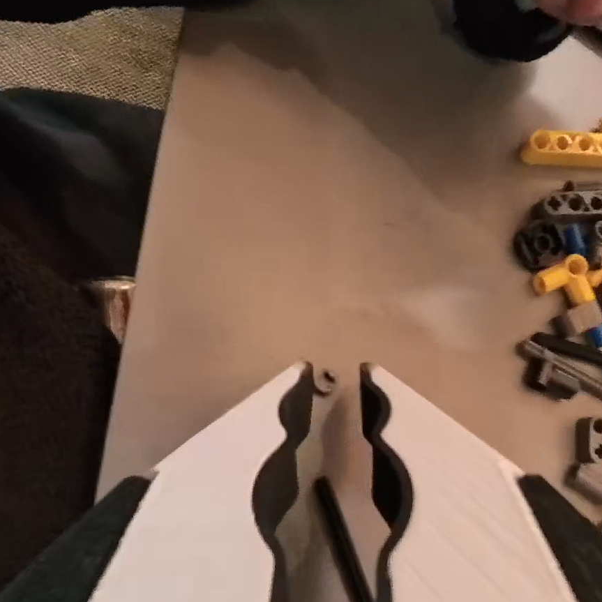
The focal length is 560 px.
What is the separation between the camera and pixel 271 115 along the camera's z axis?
19.1 cm

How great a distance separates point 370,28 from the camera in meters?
0.205

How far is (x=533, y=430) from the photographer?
0.169m

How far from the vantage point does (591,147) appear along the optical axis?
0.635 feet

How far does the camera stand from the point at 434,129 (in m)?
0.197

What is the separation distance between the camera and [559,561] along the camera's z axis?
71 mm

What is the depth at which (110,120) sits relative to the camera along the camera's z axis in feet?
1.093

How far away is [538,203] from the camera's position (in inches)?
7.34

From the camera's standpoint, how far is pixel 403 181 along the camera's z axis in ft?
0.622
